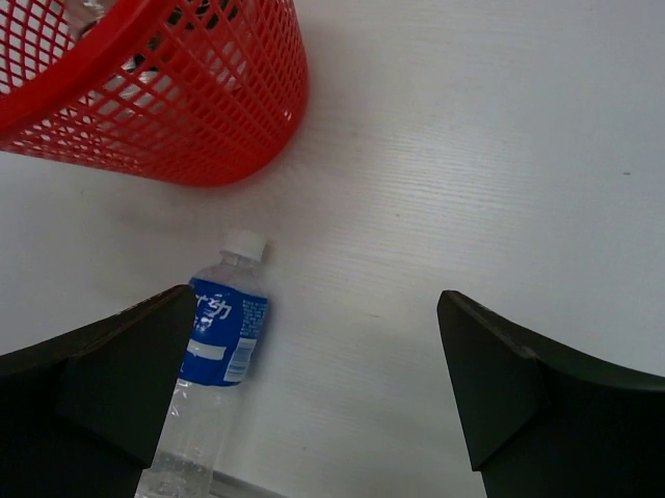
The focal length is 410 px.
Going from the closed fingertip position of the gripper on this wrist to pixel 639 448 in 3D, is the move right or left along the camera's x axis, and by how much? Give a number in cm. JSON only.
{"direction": "right", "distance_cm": 4.8}

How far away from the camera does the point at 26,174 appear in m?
0.412

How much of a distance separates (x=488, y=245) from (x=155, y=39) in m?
0.250

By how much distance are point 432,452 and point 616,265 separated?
0.623ft

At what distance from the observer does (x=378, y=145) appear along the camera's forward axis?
0.333m

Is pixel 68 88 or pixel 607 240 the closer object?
pixel 68 88

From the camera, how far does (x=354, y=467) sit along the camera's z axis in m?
0.312

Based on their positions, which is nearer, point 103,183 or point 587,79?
point 587,79

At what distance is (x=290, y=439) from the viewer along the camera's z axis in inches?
12.80

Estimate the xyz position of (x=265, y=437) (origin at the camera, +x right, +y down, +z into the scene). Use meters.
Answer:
(-0.055, 0.149, 0.330)

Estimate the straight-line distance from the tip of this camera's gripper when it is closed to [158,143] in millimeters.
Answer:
151

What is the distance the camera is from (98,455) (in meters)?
0.091

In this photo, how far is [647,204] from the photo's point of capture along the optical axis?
28.5 cm

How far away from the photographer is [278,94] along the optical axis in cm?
28.3

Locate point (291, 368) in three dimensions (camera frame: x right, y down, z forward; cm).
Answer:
(-3.4, 9.3, 33.1)

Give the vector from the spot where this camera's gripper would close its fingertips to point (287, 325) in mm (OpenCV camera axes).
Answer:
(-31, 41, 185)

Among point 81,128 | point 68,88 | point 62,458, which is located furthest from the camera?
point 81,128

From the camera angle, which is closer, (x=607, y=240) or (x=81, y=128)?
(x=81, y=128)

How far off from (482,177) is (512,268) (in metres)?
0.072

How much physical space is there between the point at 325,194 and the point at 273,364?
14.7 centimetres

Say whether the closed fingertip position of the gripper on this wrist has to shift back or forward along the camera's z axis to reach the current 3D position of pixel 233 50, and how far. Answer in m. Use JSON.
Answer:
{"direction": "forward", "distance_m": 0.057}

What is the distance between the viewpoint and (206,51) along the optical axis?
19.5cm

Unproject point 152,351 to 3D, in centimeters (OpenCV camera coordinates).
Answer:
(-5.2, 2.8, 11.6)

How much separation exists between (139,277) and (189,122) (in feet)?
0.636

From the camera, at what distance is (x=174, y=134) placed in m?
0.232

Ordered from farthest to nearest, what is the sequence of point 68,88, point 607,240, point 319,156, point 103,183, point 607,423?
point 103,183
point 319,156
point 607,240
point 68,88
point 607,423

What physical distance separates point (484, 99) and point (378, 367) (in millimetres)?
227
